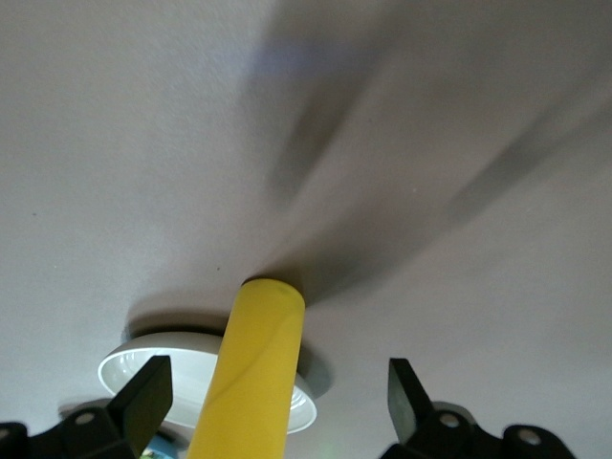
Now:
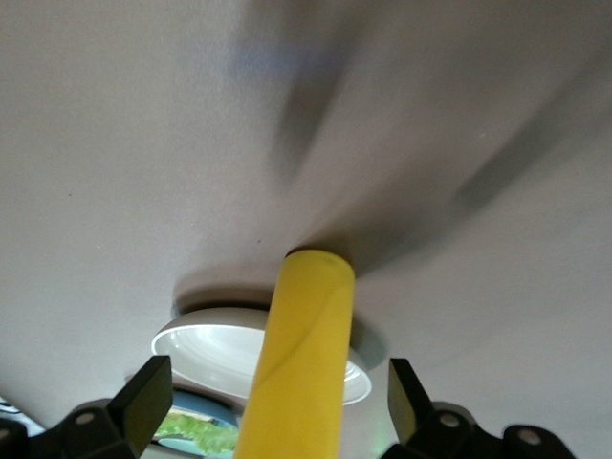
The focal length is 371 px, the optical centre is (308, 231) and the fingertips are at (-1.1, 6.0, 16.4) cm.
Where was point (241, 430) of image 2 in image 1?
[193, 447]
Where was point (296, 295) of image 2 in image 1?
[251, 320]
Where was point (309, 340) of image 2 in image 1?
[260, 362]
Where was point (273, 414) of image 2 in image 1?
[224, 430]
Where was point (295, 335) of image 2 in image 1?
[248, 356]
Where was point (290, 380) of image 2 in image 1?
[241, 398]
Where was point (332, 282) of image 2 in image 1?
[284, 310]
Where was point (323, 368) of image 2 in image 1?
[273, 388]
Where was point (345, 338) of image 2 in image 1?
[294, 362]
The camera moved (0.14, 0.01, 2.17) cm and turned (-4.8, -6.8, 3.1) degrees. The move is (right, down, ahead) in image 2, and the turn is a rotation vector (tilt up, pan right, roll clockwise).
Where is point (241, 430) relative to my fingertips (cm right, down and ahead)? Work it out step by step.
Match in image 1: (193, 447)
Lens distortion: small
With the camera's turn undone = (193, 447) rotated by (4.8, 6.8, -3.1) degrees = (254, 407)
Disparity in y = 407 - 430 = -23 px
Pixels from centre = 407 - 231 = 176 px
Depth = (focal length · move down - pixels from centre · move ahead) / disparity = (371 · 0.01 - 176 · 2.17) / (-23) = (3.71 - 381.92) / (-23) = -378.21 / (-23) = 16.4 cm
Right of the camera = (x - centre x) · depth / focal length = (241 - 308) · 16.4 / 371 = -3.0 cm
Down from the camera = (y - centre y) · depth / focal length = (430 - 231) · 16.4 / 371 = 8.8 cm
From the fingertips = (right, down, depth) - fingertips = (-3.0, 8.8, 16.4) - (-1.1, 6.0, 16.4) = (-1.9, 2.8, 0.0) cm
Between the fingers? no
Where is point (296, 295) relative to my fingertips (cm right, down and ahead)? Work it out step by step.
Match in image 1: (251, 320)
Lens distortion: small
With the camera's turn undone = (251, 320) rotated by (4.8, 6.8, -3.1) degrees = (300, 289)
Disparity in y = 289 - 295 = -6 px, too small to triangulate
Estimated depth ≈ 20.1 cm
Right of the camera = (x - centre x) · depth / focal length = (296 - 308) · 20.1 / 371 = -0.7 cm
Down from the camera = (y - centre y) · depth / focal length = (295 - 231) · 20.1 / 371 = 3.5 cm
From the fingertips = (right, down, depth) - fingertips = (-0.7, 3.5, 20.1) - (-1.1, 6.0, 16.4) = (0.4, -2.5, 3.7) cm
Between the fingers? no
